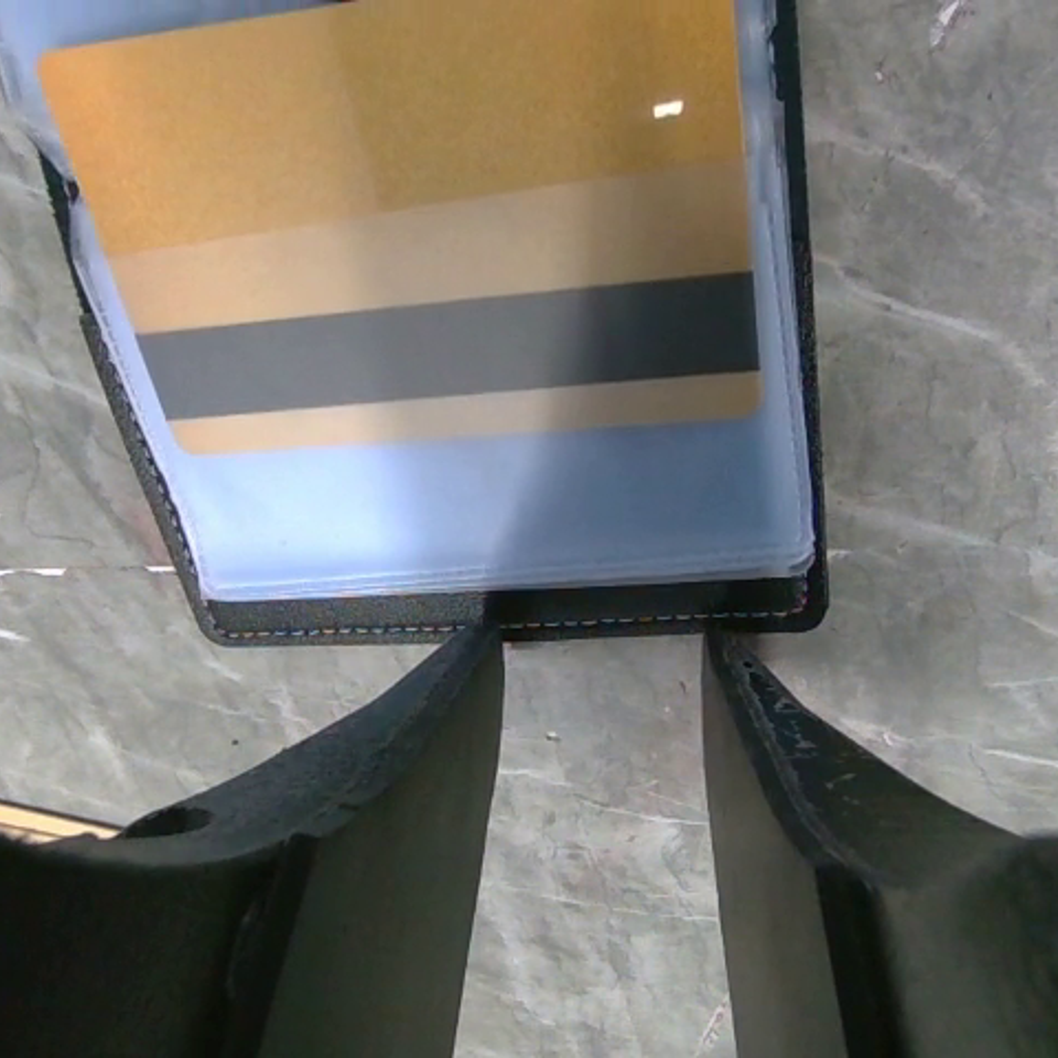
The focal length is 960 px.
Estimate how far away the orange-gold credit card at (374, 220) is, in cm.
12.7
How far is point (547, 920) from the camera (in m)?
0.184
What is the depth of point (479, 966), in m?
0.192
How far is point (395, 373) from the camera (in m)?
0.129
